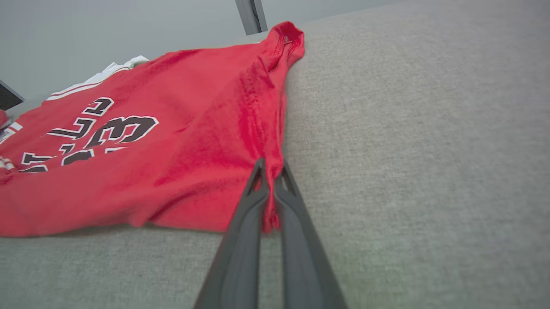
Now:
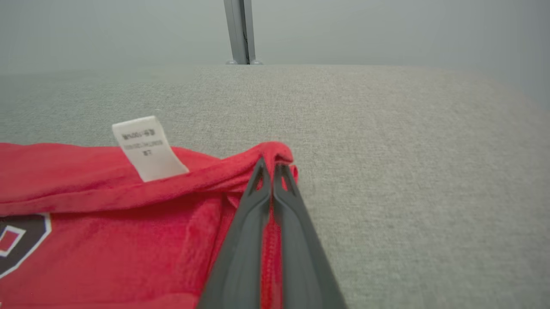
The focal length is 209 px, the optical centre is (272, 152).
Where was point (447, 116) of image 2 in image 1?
[468, 29]
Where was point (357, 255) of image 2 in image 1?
[392, 147]
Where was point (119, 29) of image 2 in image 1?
[138, 31]
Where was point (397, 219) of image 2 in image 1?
[425, 116]
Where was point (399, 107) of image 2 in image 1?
[418, 31]
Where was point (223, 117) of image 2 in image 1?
hidden
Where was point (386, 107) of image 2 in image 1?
[404, 33]
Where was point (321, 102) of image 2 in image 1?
[339, 42]
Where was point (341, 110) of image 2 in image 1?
[360, 45]
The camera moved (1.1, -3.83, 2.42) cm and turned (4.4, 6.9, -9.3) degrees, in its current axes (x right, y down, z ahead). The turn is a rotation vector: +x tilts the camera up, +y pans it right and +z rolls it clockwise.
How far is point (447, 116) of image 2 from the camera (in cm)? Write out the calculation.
In image 1: (468, 29)
Lens distortion: too large to triangulate
Depth ≈ 19.8 cm
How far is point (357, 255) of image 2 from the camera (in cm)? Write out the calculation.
In image 1: (392, 147)
Lens distortion: small
Corrected for the turn = (392, 147) rotated by (-4.4, -6.9, 9.3) degrees = (359, 179)
Parallax in y = 179 - 255 = -76 px
Pixels from centre = 179 - 152 = 27 px
Depth = (focal length * move down - pixels from centre * move ahead) / parallax = (209 * (-3.83) - 27 * 2.42) / (-76) = (-800.47 - 65.34) / (-76) = -865.81 / (-76) = 11.4 cm
